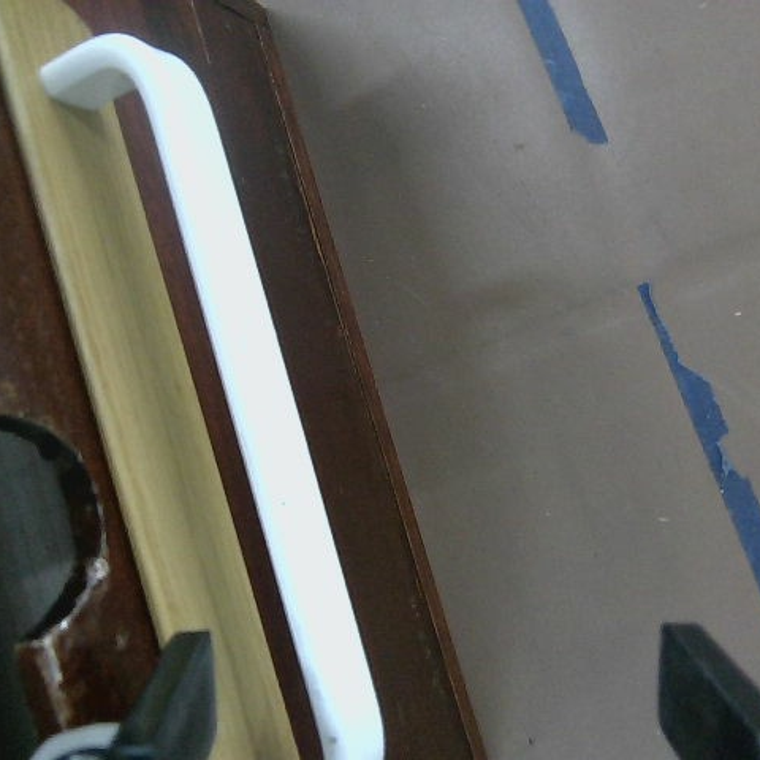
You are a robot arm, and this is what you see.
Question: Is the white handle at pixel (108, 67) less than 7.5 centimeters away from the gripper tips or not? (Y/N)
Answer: N

